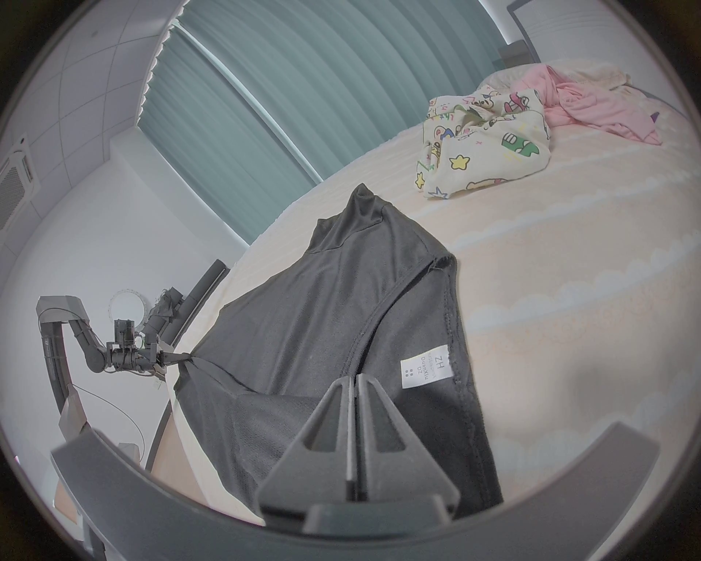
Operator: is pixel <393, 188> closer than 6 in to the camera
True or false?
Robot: False
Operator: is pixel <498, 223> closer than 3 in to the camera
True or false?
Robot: False
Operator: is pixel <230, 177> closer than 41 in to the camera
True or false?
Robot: False
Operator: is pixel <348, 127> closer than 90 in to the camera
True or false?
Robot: True
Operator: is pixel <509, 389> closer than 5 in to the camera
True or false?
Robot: True
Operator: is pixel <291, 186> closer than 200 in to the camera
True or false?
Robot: True
